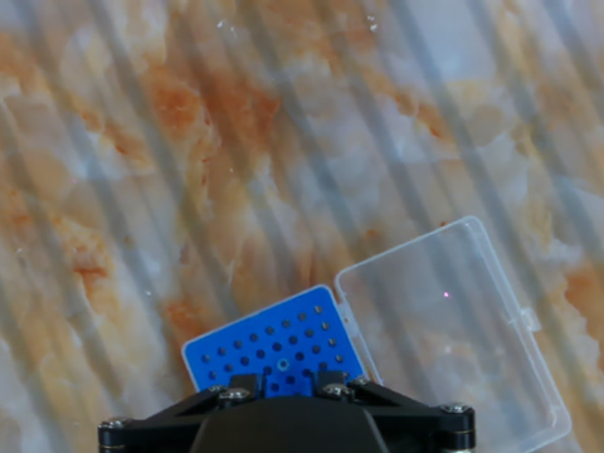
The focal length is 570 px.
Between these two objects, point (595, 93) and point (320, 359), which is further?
point (595, 93)

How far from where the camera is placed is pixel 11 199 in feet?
1.085

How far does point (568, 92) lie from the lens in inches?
12.91

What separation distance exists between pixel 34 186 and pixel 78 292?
6.7 cm

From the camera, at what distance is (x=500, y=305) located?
0.321m

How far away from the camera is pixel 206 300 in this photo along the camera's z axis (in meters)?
0.325

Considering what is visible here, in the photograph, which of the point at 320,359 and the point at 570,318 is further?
the point at 570,318

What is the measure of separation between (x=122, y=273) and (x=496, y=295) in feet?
0.700

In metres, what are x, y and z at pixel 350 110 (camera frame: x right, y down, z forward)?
(0.028, -0.067, 0.330)

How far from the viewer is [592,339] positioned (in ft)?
1.050

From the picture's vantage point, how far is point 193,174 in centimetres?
33.0

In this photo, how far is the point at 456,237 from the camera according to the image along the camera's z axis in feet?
1.063

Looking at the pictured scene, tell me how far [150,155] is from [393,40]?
0.156m

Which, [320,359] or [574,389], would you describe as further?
[574,389]

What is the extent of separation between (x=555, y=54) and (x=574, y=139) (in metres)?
0.049

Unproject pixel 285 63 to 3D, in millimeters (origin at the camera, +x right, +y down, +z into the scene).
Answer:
(-10, -95, 332)

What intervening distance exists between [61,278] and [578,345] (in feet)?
0.971

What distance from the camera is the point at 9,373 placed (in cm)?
32.5

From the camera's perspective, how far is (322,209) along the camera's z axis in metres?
0.327

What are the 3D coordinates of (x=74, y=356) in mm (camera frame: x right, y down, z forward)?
(-131, 75, 325)

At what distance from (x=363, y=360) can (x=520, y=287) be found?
9.7 centimetres
